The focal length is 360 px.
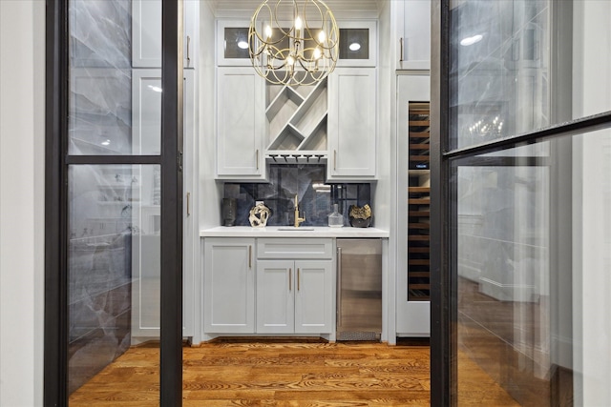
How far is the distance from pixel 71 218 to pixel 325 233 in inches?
77.2

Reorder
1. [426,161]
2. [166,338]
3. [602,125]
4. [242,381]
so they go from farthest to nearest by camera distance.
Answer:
[426,161] > [242,381] > [166,338] > [602,125]

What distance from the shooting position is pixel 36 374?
99cm

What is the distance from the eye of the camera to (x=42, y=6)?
99cm

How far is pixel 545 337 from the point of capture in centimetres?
72

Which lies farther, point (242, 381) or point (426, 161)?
point (426, 161)

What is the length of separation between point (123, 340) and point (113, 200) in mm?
394

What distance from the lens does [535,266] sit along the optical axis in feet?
2.43

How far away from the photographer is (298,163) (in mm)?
3334

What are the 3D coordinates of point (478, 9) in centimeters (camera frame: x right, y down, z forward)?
(45, -50, 92)

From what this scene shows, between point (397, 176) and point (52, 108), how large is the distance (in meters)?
2.24

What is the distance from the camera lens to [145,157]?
979 millimetres

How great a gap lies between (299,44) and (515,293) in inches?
82.6

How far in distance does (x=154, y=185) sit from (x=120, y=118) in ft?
0.73

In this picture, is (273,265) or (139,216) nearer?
(139,216)

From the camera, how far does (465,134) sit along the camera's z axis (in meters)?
0.92

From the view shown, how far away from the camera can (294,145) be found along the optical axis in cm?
334

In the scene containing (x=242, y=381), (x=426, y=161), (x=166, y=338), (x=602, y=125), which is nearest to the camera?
(x=602, y=125)

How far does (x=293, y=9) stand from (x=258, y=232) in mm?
1959

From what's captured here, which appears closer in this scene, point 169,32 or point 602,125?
point 602,125

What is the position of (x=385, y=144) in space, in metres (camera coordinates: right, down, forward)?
(0.64, -0.48, 2.88)

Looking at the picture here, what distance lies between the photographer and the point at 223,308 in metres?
2.78

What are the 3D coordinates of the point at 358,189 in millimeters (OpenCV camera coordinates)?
(500, -135, 3379)
